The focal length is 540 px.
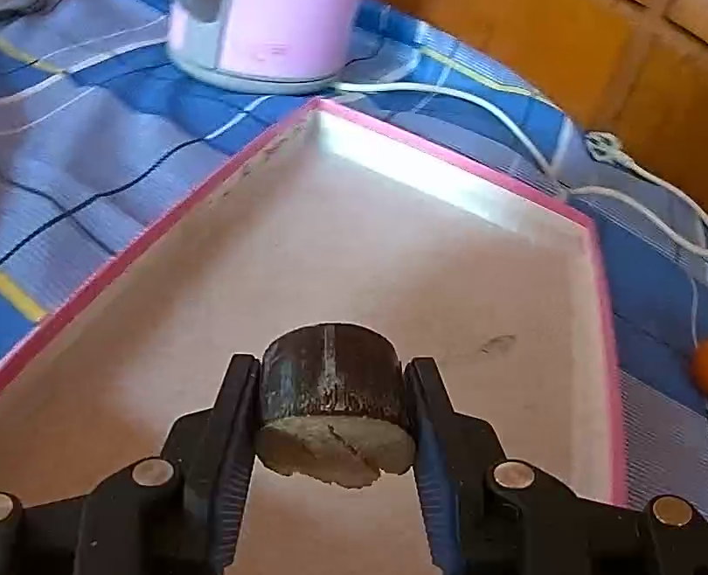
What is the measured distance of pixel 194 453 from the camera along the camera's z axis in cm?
8.5

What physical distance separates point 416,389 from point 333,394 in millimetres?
19

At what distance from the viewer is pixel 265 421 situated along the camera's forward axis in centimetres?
10.0

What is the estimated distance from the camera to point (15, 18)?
1.180ft

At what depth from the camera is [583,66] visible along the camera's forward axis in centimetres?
46.8

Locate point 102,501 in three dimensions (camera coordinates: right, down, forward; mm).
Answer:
(-36, 33, 69)

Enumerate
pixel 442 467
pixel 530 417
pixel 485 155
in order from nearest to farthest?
pixel 442 467 < pixel 530 417 < pixel 485 155

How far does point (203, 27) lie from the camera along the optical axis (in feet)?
1.051

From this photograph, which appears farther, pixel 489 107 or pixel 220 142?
pixel 489 107

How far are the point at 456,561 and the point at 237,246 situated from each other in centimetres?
18.3

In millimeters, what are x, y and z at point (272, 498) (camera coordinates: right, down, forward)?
(-24, 65, 155)

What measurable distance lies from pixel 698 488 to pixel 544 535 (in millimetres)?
218

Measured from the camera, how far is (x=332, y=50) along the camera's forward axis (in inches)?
14.35

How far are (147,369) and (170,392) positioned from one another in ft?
0.040

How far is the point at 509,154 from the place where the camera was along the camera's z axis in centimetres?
37.3

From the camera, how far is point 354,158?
321 millimetres

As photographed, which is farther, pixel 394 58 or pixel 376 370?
pixel 394 58
